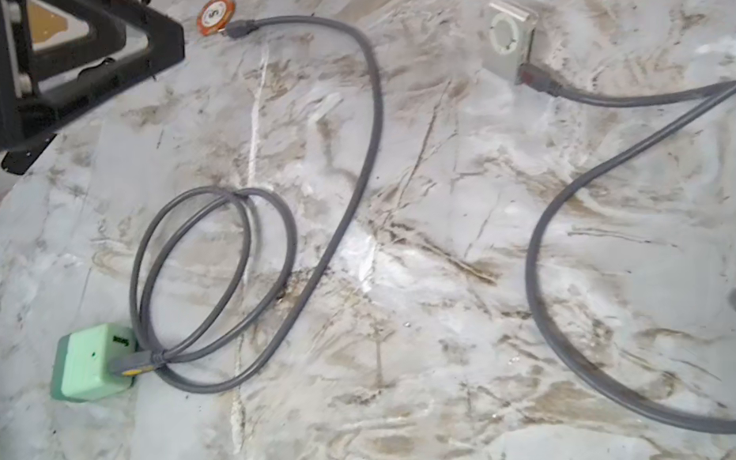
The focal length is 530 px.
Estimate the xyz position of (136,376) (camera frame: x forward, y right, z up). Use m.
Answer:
(0.380, -0.154, -0.093)

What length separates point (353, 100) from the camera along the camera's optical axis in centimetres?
38.6

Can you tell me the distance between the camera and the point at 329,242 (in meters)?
0.347

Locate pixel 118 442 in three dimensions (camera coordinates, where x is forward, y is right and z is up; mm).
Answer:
(364, -159, -129)

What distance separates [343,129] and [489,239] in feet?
0.457

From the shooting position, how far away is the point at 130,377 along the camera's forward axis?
37.6cm

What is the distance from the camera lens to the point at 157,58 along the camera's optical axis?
0.238 m

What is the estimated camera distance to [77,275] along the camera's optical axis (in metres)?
0.451

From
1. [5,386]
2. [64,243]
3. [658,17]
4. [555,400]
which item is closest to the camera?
[555,400]

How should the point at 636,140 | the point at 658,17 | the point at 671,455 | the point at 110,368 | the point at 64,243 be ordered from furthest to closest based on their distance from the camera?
the point at 64,243, the point at 110,368, the point at 658,17, the point at 636,140, the point at 671,455

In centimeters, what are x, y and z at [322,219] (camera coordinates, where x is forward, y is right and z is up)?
(35.7, -2.7, 0.6)

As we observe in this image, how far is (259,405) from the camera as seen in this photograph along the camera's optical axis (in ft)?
1.063

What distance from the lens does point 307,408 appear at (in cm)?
30.7

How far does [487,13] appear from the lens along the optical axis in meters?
0.361

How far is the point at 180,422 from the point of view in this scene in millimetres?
346

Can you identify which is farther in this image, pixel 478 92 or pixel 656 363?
pixel 478 92

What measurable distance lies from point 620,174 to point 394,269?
137 mm

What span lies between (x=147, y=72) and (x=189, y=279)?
0.605 feet

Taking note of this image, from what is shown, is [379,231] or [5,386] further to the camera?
[5,386]

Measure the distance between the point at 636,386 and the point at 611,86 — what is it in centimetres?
16.0

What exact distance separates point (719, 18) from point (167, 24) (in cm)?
28.5

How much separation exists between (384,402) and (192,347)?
0.486 feet

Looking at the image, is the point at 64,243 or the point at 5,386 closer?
the point at 5,386
